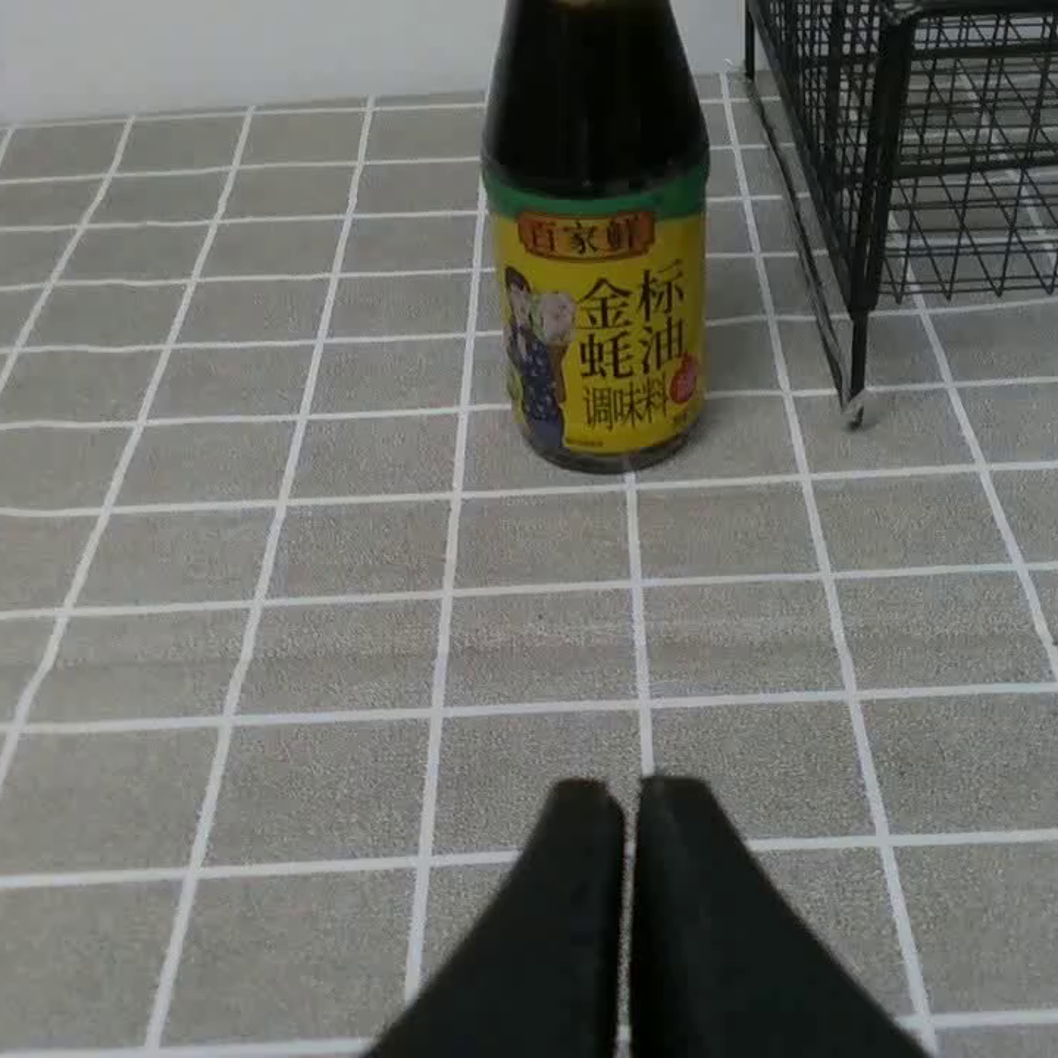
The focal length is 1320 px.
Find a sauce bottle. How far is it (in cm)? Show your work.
Pixel: (597, 149)
Endpoints: (492, 235), (704, 235)
Span in pixels = 704 - 492 = 212 px
Physical span ≈ 5.4 cm
Distance = focal length × physical span / span in pixels = 1320 × 5.4 / 212 = 33.6 cm
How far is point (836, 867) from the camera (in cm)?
27.7
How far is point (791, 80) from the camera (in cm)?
46.0
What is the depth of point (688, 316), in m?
0.354
